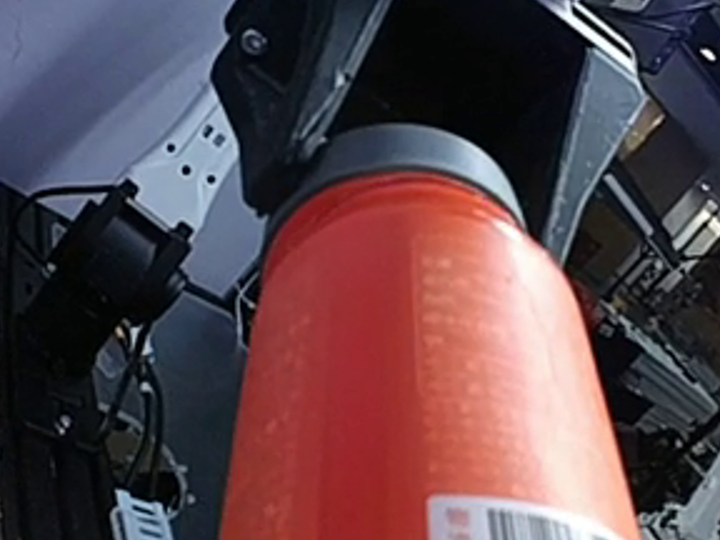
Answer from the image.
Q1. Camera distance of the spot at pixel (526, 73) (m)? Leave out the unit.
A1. 0.211

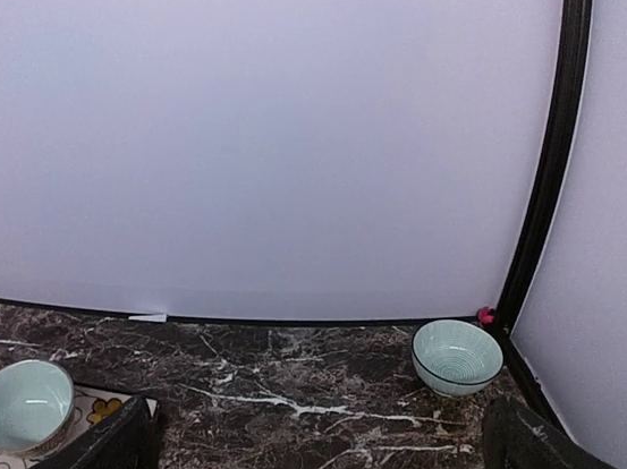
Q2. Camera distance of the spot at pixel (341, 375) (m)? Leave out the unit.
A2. 0.455

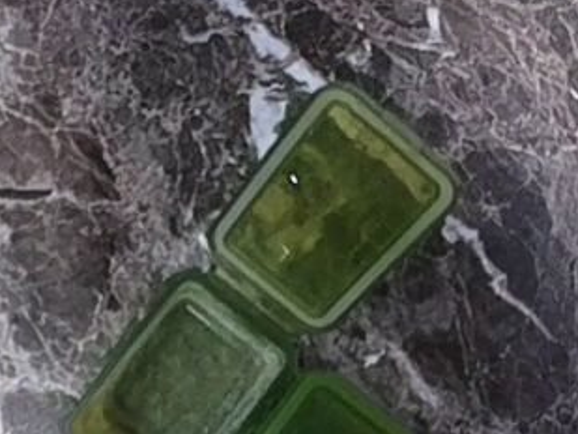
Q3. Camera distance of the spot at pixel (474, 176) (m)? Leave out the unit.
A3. 0.154

